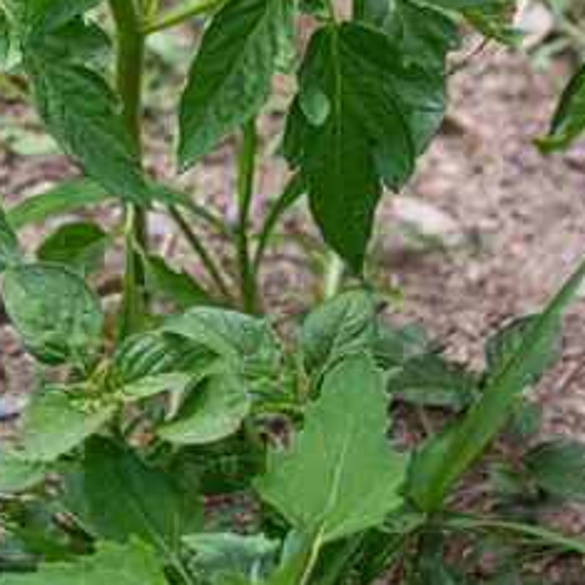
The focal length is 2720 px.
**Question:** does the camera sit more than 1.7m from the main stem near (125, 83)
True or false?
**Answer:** False.

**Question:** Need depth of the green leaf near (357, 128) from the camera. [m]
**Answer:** I'd say 1.087m.

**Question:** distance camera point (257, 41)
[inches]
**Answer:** 42.4in, roughly.

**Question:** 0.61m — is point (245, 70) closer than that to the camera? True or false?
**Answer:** False.

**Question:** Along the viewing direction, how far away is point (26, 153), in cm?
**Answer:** Around 145.1cm.

